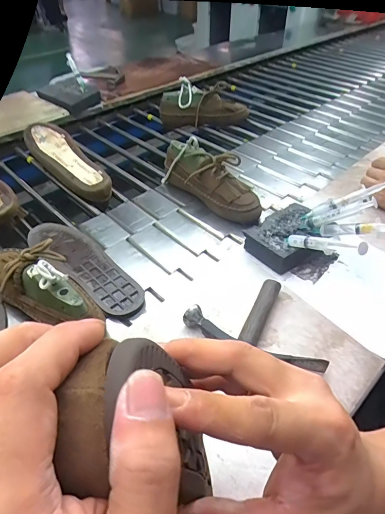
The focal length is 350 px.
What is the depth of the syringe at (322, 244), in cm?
46.0
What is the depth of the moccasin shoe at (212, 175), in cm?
72.1
